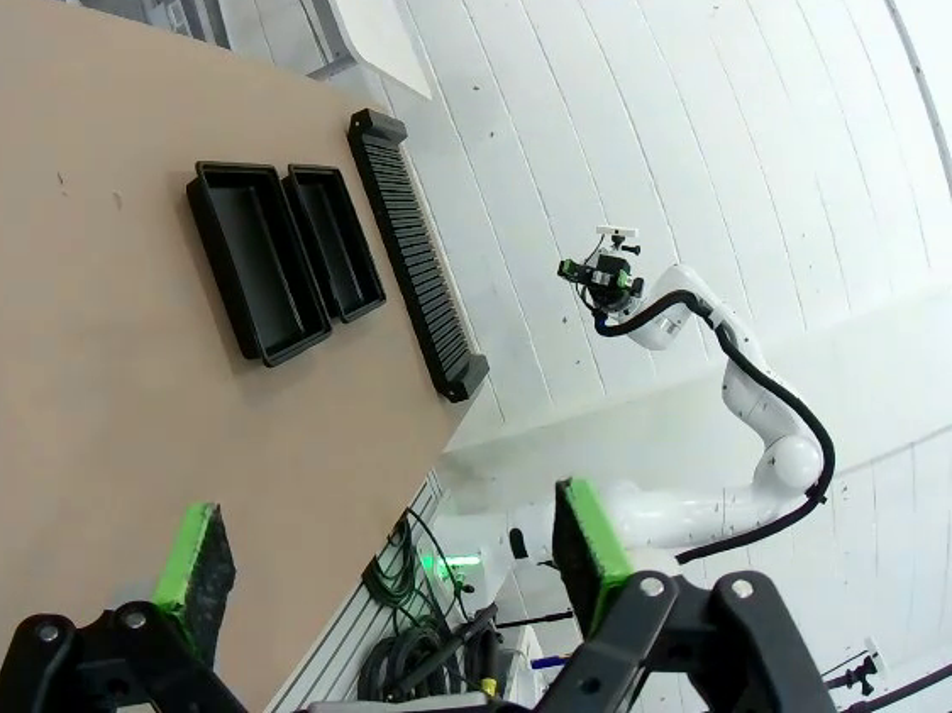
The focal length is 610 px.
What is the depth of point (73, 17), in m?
0.418
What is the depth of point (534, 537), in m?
0.999
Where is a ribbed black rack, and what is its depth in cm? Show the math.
Location: (456, 370)
Edge pixels: (368, 110), (468, 396)
Apparent size = √((468 - 368)² + (396 - 110)²) = 303 px
Actual size ≈ 46.9 cm
Depth = focal length · actual size / apparent size = 610 · 46.9 / 303 = 94.4 cm
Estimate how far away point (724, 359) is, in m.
1.908
